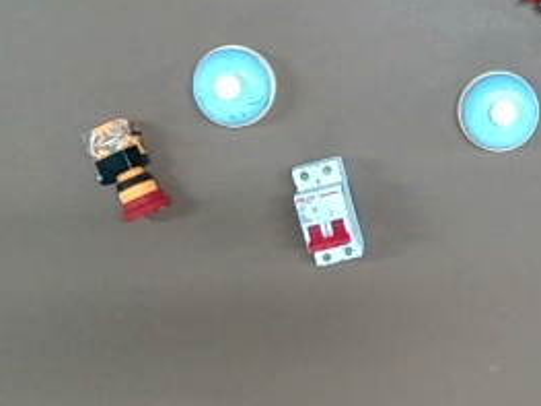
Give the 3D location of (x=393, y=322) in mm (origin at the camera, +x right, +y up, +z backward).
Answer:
(102, -99, -658)

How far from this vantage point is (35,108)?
2.221 ft

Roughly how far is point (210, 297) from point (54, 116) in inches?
7.52

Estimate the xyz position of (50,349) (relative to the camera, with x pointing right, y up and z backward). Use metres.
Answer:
(-0.177, -0.119, -0.708)

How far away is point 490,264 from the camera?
0.637 meters

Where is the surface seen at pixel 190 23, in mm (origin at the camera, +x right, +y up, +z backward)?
(-62, 142, -646)

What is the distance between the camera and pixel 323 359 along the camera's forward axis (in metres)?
0.673

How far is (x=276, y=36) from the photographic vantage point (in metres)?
0.637

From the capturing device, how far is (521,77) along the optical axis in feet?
1.999

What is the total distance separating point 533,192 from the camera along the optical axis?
622 mm

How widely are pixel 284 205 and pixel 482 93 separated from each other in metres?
0.183

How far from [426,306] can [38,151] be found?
0.337 metres

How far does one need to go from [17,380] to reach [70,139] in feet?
0.679

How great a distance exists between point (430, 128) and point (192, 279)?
23.0 centimetres

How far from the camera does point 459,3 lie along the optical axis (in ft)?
1.995

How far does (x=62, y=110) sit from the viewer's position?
67.4 centimetres

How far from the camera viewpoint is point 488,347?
649 mm

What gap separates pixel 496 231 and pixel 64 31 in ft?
1.244
